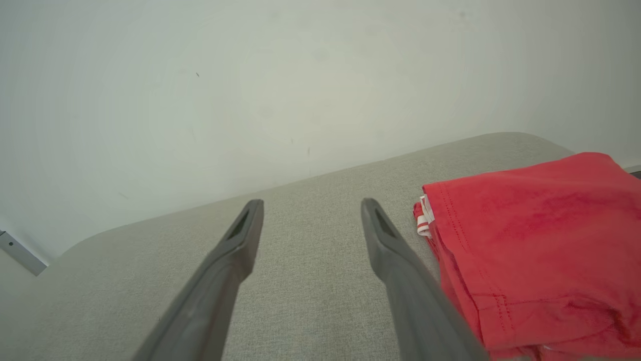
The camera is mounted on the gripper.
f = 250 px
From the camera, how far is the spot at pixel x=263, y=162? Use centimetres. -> 64.0
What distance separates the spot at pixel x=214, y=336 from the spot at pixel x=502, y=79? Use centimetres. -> 68.1
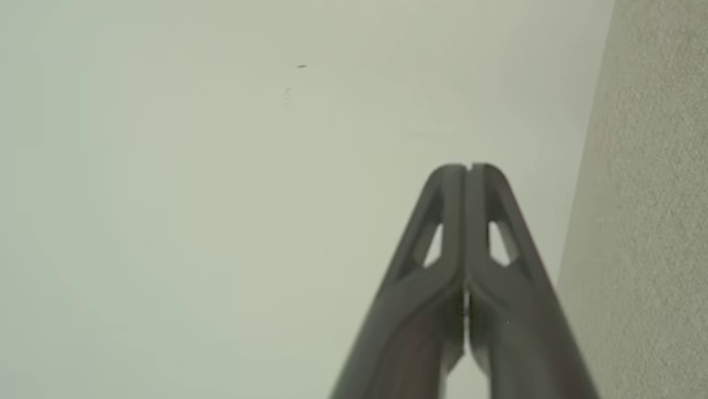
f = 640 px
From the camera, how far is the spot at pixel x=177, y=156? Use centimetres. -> 70.3
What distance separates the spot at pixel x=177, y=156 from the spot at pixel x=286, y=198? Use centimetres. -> 11.8
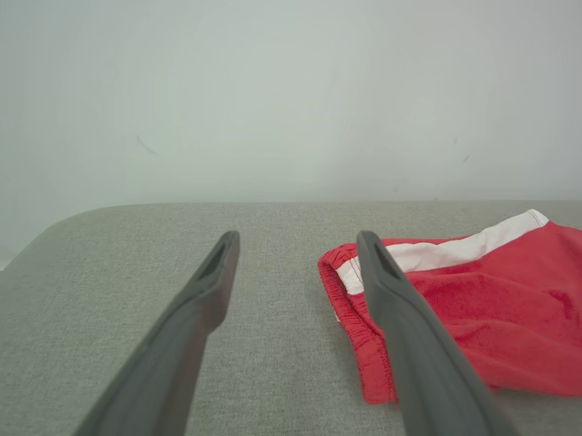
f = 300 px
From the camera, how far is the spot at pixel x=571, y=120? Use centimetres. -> 49.2
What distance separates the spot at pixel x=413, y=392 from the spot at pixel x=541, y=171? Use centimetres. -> 68.4
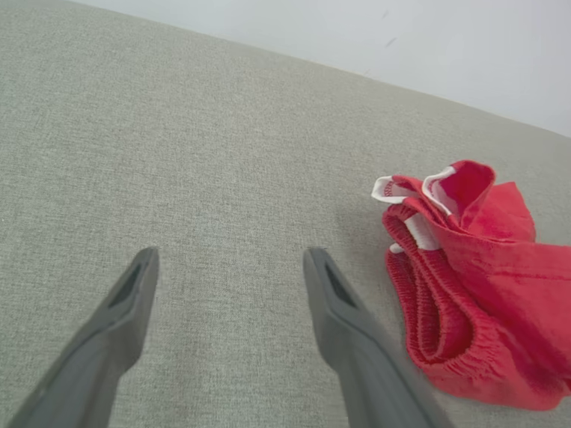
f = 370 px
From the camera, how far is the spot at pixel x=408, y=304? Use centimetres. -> 24.1
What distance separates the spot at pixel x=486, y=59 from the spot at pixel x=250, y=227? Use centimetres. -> 62.7
